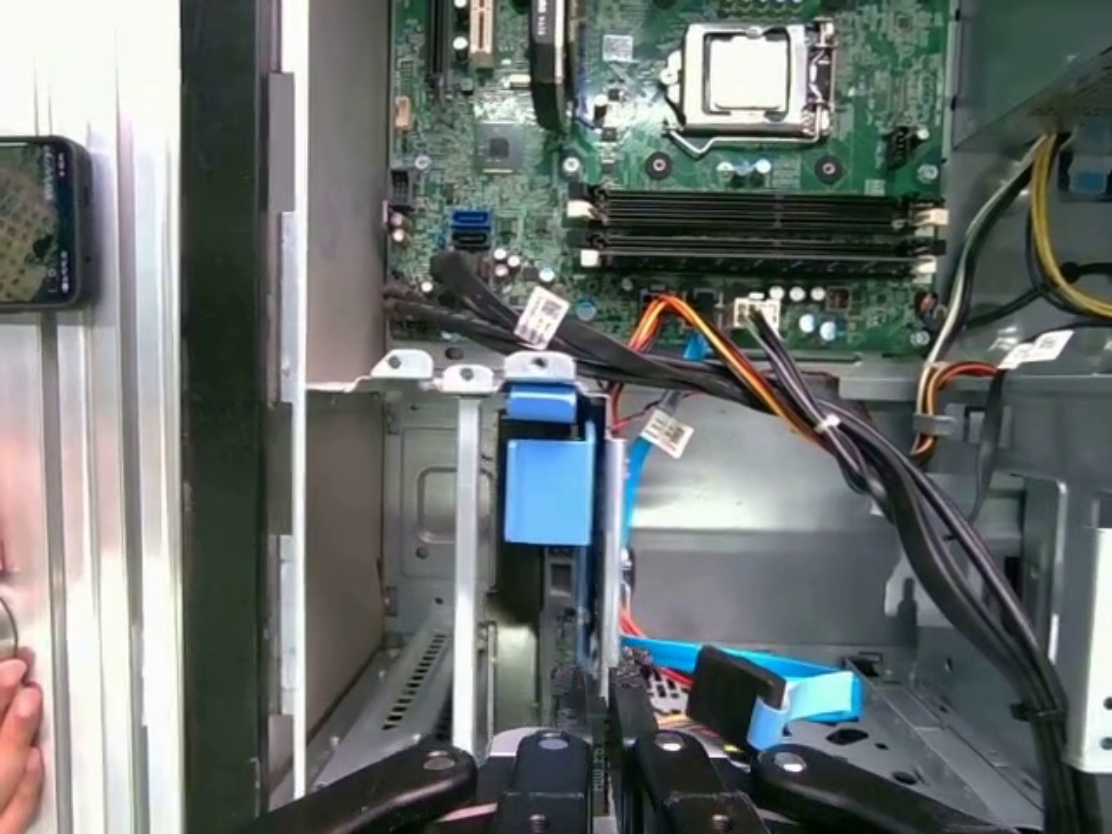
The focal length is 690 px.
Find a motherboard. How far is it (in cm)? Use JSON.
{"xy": [727, 155], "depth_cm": 30.3}
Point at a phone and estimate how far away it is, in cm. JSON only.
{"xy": [44, 169], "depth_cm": 31.6}
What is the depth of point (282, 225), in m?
0.158
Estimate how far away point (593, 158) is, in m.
0.304
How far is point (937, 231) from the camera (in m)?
0.304
